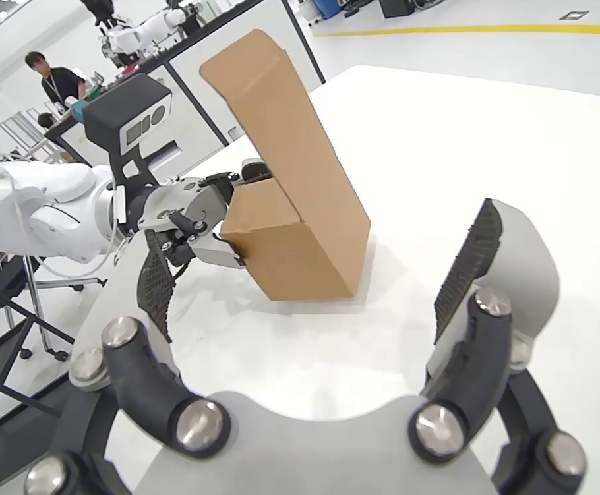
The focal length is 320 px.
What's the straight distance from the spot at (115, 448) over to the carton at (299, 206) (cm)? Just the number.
27.3
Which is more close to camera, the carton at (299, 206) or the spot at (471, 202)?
carton at (299, 206)
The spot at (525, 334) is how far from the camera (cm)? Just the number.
7.8
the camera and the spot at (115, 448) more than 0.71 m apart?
No.
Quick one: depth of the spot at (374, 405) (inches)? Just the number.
8.1
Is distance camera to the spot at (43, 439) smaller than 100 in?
Yes.
